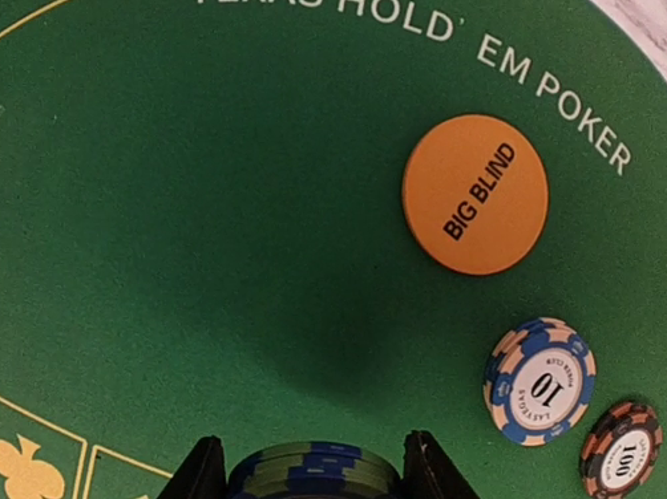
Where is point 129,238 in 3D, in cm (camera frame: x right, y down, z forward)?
(-6.0, -0.3, 12.6)

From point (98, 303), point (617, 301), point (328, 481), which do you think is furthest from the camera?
point (617, 301)

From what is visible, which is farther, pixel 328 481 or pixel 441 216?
pixel 441 216

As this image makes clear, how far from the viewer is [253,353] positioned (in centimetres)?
13.2

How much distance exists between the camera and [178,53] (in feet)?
0.411

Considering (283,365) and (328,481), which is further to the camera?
(283,365)

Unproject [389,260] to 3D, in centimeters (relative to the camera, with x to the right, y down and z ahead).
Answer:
(1.7, 0.3, 13.5)

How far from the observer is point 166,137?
12.6 centimetres

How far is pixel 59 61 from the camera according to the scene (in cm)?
12.1

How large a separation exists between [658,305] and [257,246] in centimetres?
15.3

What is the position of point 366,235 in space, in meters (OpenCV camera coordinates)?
(0.010, -0.004, 0.134)

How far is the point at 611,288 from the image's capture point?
0.145 m

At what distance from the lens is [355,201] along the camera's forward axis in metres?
0.133

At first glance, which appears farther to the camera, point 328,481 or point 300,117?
point 300,117

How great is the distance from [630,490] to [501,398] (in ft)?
0.299

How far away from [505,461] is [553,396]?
0.031 m

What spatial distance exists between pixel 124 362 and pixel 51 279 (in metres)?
0.035

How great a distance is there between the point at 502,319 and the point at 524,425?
3.6 cm

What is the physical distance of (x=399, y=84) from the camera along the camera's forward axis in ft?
0.437

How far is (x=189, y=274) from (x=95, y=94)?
6.4 cm

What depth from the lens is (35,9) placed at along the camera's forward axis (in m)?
0.118

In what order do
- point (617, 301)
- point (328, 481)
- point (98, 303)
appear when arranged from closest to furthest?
point (328, 481) → point (98, 303) → point (617, 301)

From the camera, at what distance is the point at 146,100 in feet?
0.410
